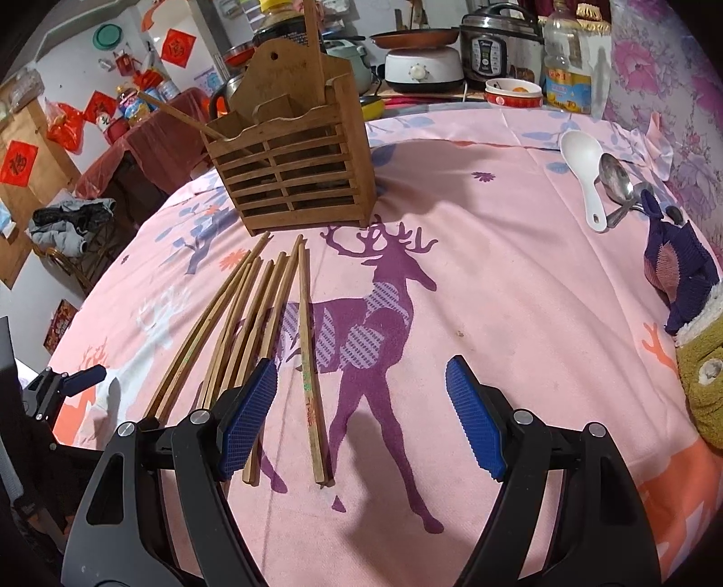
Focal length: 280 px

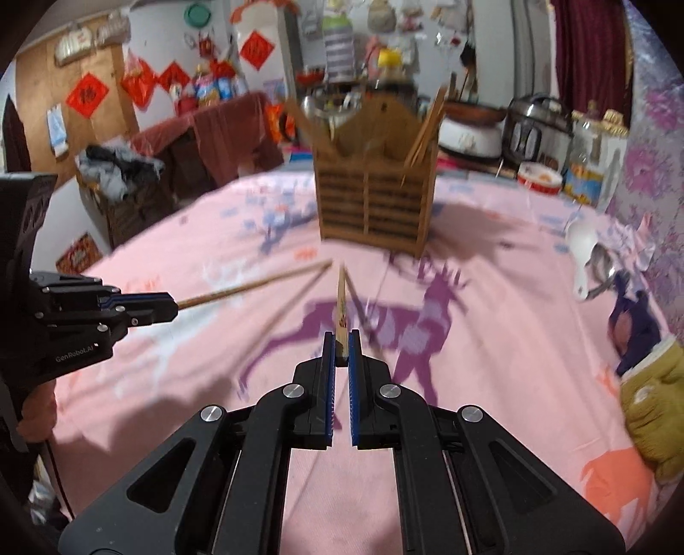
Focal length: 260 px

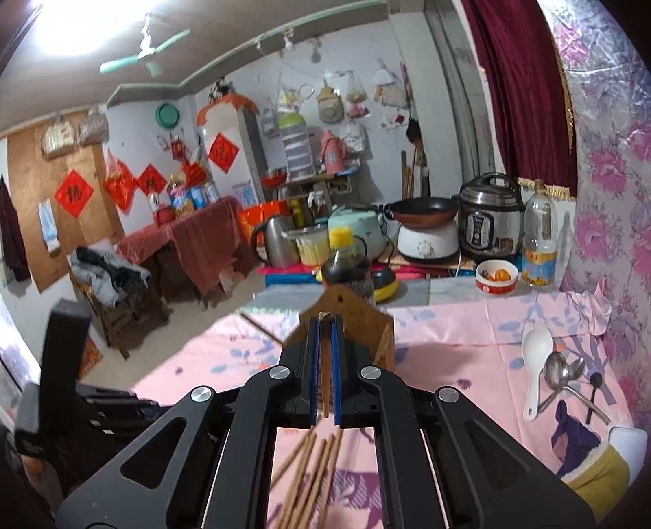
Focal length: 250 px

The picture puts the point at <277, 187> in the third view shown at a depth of two hundred fourteen centimetres.
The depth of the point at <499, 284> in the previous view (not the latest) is twenty-five centimetres.
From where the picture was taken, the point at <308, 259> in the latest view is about one hundred three centimetres away.
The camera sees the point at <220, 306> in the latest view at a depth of one hundred eighty-eight centimetres.
